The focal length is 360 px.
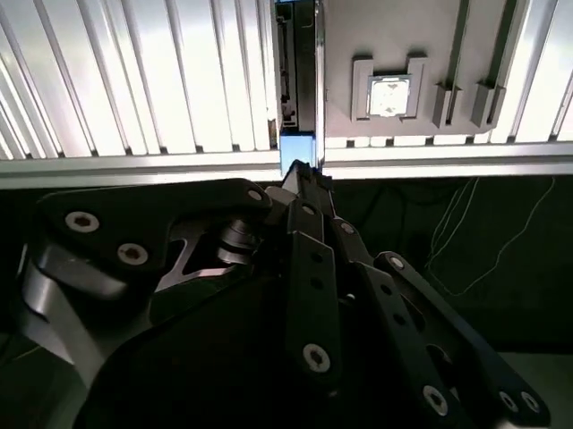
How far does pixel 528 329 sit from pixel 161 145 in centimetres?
194.2

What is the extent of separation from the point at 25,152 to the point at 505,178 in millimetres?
1407

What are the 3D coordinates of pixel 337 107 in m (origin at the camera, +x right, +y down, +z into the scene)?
(0.050, -0.100, 0.337)

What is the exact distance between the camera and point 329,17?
11.64 inches

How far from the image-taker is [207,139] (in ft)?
1.219

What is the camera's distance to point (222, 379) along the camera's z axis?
61 millimetres

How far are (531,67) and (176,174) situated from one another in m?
0.363

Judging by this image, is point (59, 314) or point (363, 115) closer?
point (59, 314)

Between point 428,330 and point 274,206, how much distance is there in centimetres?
6.2

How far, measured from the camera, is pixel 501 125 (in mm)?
344

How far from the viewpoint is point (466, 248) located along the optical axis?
4.744ft

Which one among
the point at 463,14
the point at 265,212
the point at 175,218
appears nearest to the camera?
the point at 175,218

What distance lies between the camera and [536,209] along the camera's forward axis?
1341 mm

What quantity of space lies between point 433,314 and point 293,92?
133 millimetres

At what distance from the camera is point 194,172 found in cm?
39.3

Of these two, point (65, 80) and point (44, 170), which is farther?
point (44, 170)

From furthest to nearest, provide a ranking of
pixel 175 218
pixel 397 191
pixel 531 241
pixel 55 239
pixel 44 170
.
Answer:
pixel 531 241
pixel 397 191
pixel 44 170
pixel 175 218
pixel 55 239

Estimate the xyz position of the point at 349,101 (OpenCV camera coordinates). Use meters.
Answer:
(0.061, -0.105, 0.332)

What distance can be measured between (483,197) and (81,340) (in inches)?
58.35

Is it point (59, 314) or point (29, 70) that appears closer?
point (59, 314)

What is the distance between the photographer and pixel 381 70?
0.315 m

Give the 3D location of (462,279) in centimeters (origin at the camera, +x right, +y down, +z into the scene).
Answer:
(76.9, 28.9, 152.6)

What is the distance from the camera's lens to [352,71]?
316 millimetres
